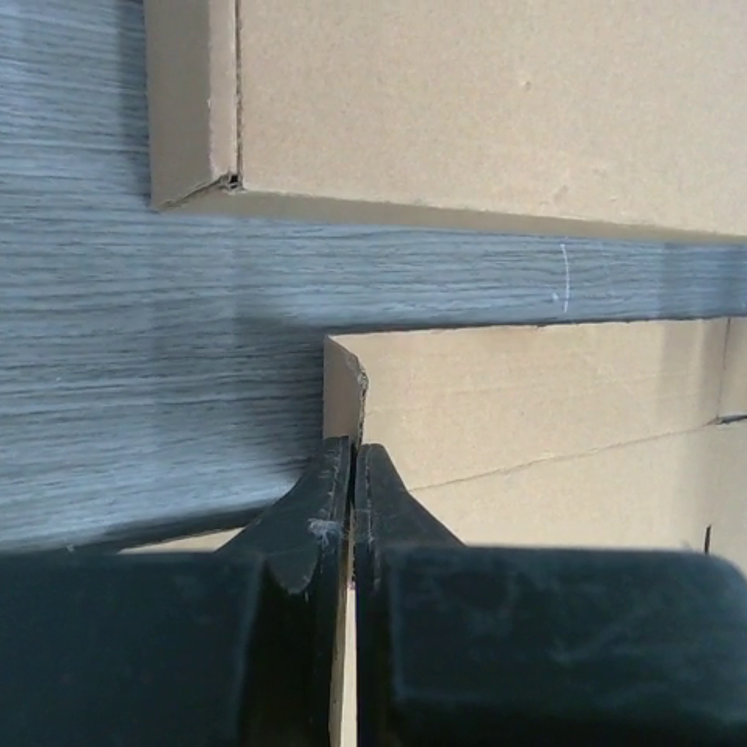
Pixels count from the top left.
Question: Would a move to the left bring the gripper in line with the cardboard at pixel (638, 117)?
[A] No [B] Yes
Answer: [A] No

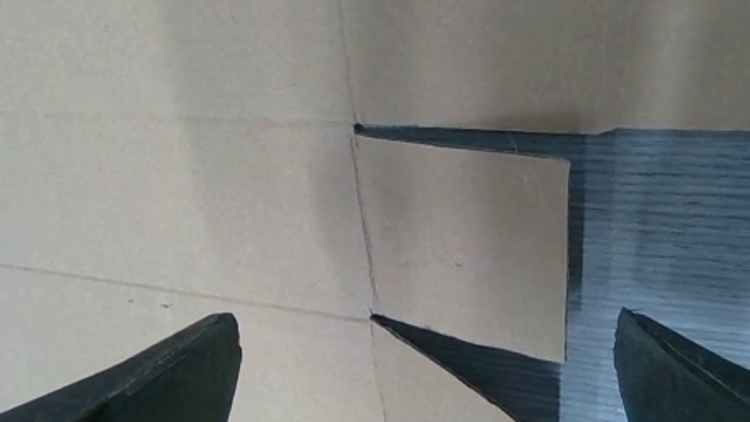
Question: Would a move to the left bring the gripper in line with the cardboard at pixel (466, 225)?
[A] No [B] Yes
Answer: [A] No

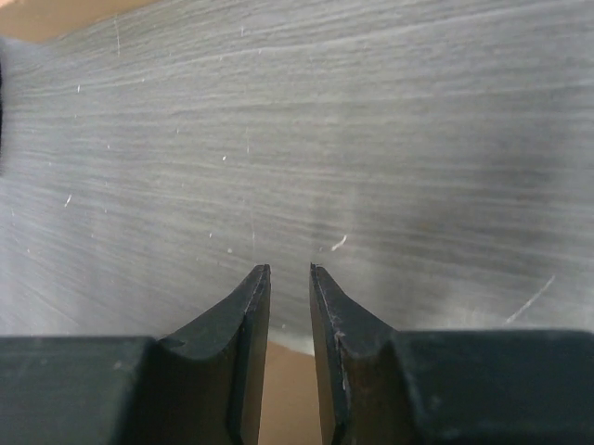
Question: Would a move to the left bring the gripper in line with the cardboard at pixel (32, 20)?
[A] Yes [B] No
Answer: [A] Yes

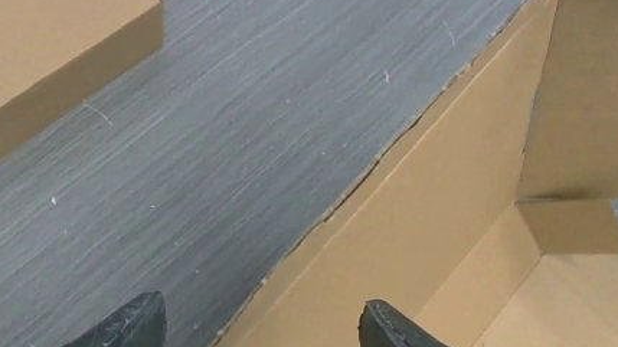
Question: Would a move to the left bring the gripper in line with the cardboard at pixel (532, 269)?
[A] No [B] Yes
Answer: [A] No

